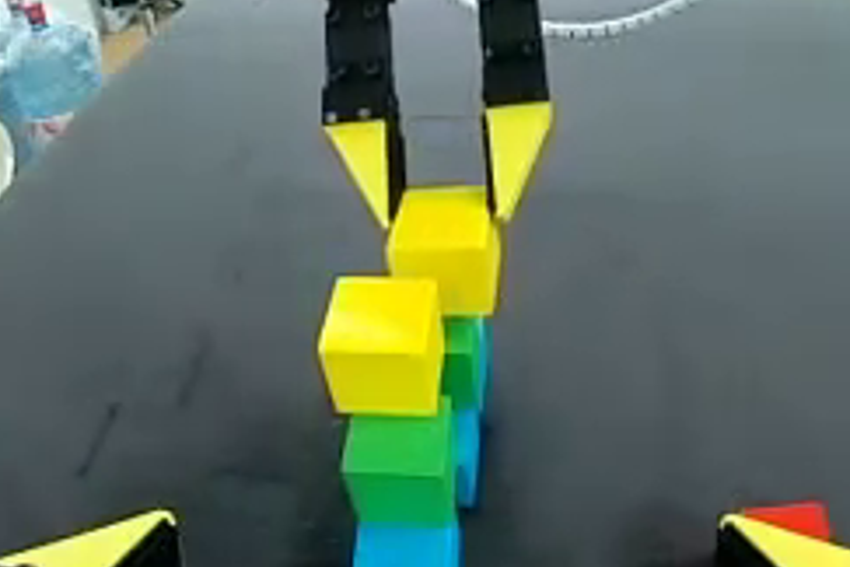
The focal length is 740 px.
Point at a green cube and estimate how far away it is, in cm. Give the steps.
Position in the image: (397, 460)
Edge pixels: (344, 472), (452, 466)
Apparent size = √((452 - 344)² + (472 - 466)²) = 108 px
Actual size ≈ 3.1 cm
Depth = focal length × actual size / apparent size = 740 × 3.1 / 108 = 21.2 cm
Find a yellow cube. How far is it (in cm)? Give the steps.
Position in the image: (445, 239)
Edge pixels: (444, 190), (444, 313)
Apparent size = 313 - 190 = 123 px
Actual size ≈ 4.0 cm
Depth = focal length × actual size / apparent size = 740 × 4.0 / 123 = 24.1 cm
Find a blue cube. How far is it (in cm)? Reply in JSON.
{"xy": [404, 565], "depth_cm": 21.0}
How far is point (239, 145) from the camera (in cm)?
47.0
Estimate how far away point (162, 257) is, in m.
0.386
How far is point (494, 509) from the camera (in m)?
0.257
